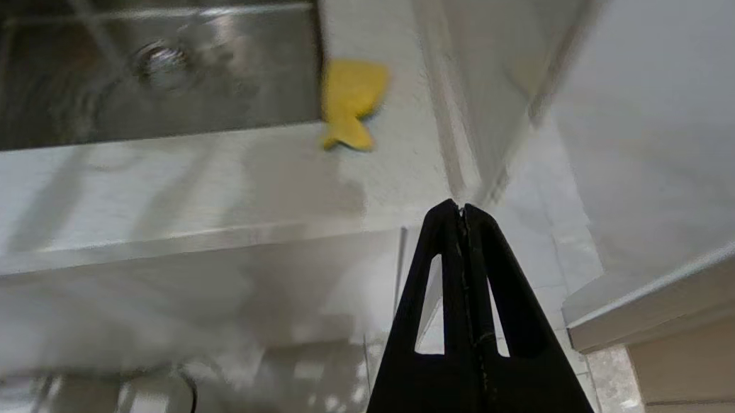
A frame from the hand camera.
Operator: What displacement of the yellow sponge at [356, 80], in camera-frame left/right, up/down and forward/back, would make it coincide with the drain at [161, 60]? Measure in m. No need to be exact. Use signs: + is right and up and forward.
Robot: (-0.33, 0.13, 0.27)
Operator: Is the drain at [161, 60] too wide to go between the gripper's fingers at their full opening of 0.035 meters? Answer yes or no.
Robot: Yes
